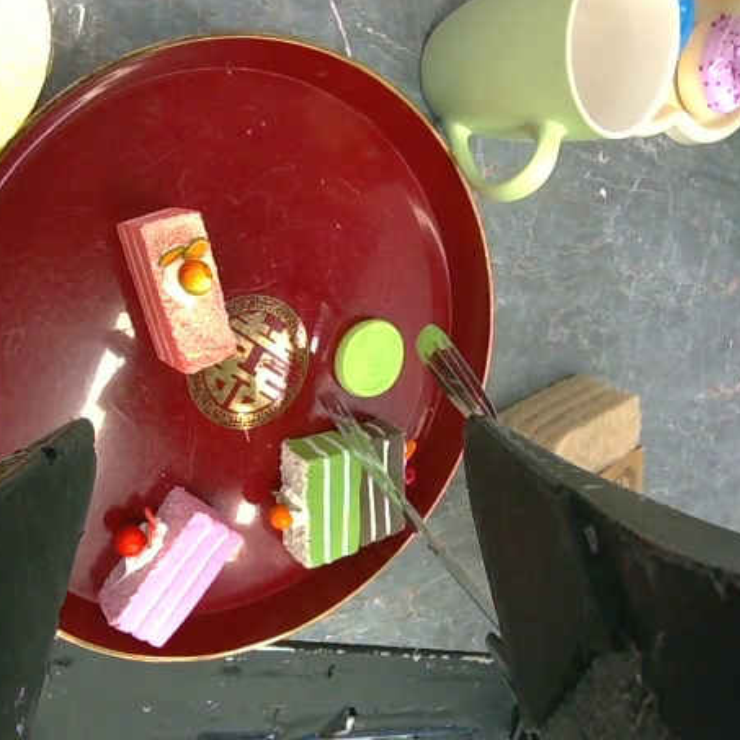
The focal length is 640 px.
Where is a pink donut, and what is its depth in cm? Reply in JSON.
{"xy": [731, 57], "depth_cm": 44.2}
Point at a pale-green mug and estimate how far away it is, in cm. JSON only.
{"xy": [561, 54], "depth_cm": 26.3}
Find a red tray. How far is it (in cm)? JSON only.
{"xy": [335, 205], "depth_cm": 33.5}
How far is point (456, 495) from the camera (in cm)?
44.0
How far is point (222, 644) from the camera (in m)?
0.332
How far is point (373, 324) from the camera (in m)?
0.354
